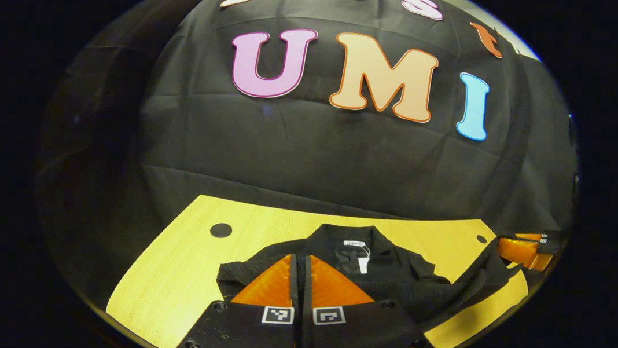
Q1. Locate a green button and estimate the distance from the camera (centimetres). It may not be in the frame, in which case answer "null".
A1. null

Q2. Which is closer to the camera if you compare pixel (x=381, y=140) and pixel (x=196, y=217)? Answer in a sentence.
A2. Of pixel (x=381, y=140) and pixel (x=196, y=217), the one in front from the camera's view is pixel (x=196, y=217).

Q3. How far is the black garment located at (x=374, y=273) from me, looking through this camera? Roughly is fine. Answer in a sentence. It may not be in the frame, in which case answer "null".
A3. The depth at the black garment located at (x=374, y=273) is 30 centimetres.

